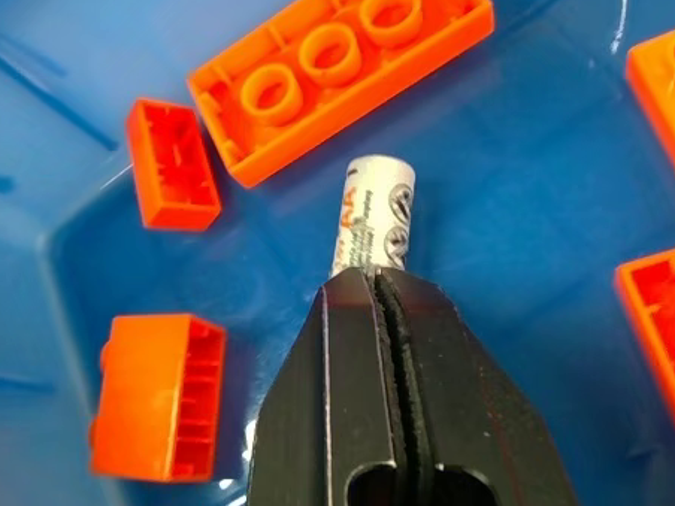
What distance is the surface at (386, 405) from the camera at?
6.5 cm

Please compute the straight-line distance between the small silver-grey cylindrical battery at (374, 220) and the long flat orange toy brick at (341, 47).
4.5 cm

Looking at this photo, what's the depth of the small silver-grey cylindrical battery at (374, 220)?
11.2 cm

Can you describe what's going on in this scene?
A black gripper reaches into a blue plastic container, with its tip right by a small white battery. Several bright orange toy bricks are scattered around, some lying with their hollow undersides showing.

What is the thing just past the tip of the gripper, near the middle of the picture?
It's a white cylindrical battery with printed markings on its side.

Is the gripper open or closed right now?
It looks closed.

